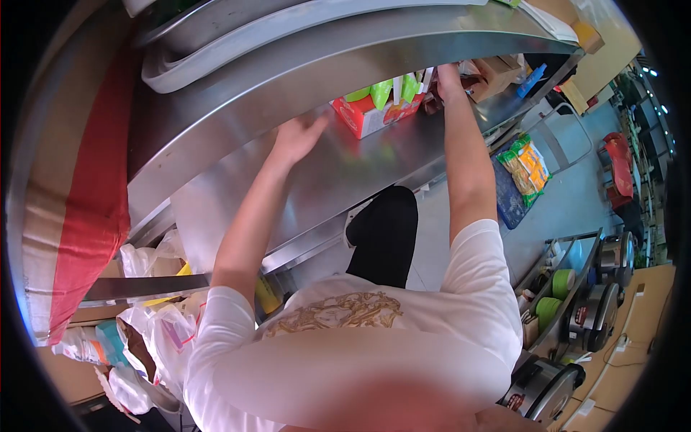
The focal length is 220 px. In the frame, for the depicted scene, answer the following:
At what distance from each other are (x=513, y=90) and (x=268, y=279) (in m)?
1.768

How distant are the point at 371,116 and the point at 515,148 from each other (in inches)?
72.78

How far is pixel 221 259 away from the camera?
1.112ft

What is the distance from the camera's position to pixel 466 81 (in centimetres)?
50.9

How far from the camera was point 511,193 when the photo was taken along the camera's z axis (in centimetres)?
148.4

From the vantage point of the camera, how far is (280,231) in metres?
0.603

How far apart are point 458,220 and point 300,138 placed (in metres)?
0.290

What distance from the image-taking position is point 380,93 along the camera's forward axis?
424 millimetres

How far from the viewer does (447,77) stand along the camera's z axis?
378mm

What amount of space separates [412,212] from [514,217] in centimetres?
157.5

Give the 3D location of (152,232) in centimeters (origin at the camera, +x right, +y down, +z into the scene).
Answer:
(-95.3, 11.2, 78.3)

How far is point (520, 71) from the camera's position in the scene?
58.3 cm

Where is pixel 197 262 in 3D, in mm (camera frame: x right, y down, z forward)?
(-404, 146, 499)

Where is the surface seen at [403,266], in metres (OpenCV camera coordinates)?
(0.162, 0.156, 0.587)

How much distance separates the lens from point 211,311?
25.6cm

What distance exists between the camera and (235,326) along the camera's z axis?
0.256m
